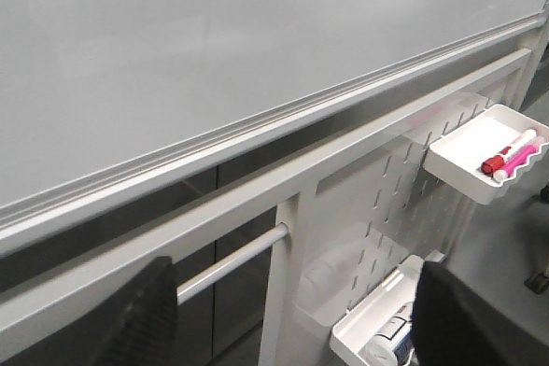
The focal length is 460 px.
**Question:** Tool tip moves 540 millimetres along its heading. Still short of the small white tray seen at [453, 170] afterwards? Answer yes or no.
**Answer:** no

**Question:** How far do the fingertips need to slide left or right to match up with the small white tray seen at [453, 170]? A rough figure will do. Answer in a sentence.
**Answer:** The side-to-side move that centers the gripper on the small white tray seen at [453, 170] is 178 millimetres right.

